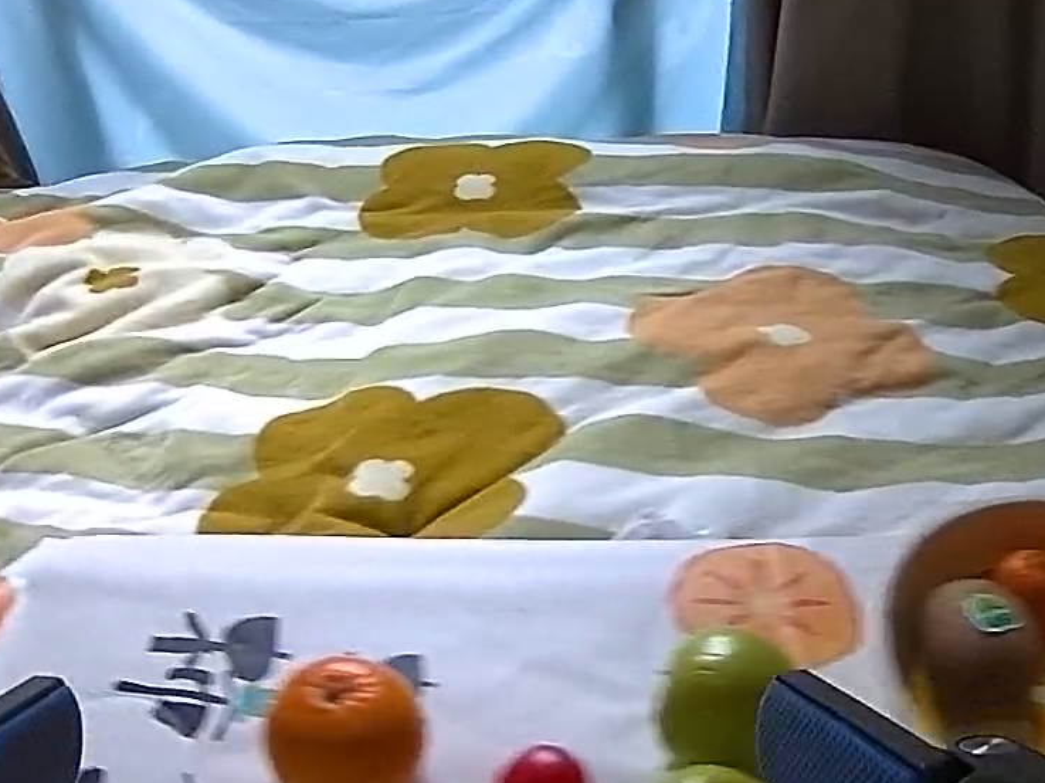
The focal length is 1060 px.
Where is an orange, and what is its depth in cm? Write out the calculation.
Position in the image: (343, 731)
Endpoints: (264, 736), (424, 736)
Size in pixels = 424 - 264 = 160 px
Actual size ≈ 5.6 cm
Depth = focal length · actual size / size in pixels = 1060 · 5.6 / 160 = 37.1 cm
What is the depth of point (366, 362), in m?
0.987
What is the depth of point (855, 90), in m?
1.433
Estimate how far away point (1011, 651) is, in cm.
34.4
